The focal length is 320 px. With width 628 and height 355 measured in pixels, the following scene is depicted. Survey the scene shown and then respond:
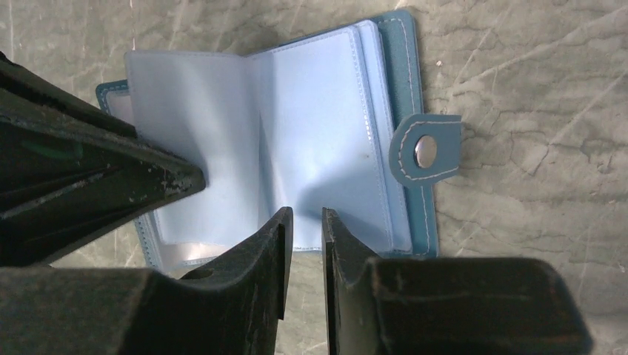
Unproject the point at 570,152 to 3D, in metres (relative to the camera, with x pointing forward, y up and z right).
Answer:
(0.112, 0.008, 0.088)

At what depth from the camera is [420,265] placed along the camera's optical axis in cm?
3.4

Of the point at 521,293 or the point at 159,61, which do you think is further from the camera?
the point at 159,61

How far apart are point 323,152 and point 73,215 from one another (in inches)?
4.04

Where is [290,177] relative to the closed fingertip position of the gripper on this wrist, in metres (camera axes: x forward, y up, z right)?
(0.006, 0.018, -0.008)

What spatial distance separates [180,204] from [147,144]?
0.04 meters

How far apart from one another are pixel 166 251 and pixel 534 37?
0.611ft

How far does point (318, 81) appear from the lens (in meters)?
0.14

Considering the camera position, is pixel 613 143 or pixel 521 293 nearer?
pixel 521 293

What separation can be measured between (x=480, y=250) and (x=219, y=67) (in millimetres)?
133

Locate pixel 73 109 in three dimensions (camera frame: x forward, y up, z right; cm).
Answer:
(12.1, 2.5, -9.4)

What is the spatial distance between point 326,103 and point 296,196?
0.157 ft

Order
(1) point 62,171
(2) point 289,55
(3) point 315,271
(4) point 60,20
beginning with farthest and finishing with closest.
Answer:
(4) point 60,20
(3) point 315,271
(2) point 289,55
(1) point 62,171

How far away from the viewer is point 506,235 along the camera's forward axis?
12.8cm

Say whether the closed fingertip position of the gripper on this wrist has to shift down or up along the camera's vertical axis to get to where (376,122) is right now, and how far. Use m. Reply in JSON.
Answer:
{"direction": "up", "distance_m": 0.040}

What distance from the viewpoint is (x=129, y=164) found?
12.6cm

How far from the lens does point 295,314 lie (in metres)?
0.19

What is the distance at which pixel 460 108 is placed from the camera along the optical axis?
12.3 cm

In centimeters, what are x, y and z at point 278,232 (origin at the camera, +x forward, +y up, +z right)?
(11.2, -2.0, -1.4)

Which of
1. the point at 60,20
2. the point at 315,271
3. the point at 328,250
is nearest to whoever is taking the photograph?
the point at 328,250

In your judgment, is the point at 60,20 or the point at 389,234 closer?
the point at 389,234

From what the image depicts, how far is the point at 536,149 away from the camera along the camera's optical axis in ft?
0.38

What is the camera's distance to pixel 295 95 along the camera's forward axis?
14.3 cm

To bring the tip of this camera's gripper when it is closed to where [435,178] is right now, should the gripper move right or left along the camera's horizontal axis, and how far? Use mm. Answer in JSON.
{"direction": "right", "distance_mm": 42}

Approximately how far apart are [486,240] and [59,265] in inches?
14.31

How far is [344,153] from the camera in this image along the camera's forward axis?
0.14 m

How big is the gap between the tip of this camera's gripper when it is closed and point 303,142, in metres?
0.03
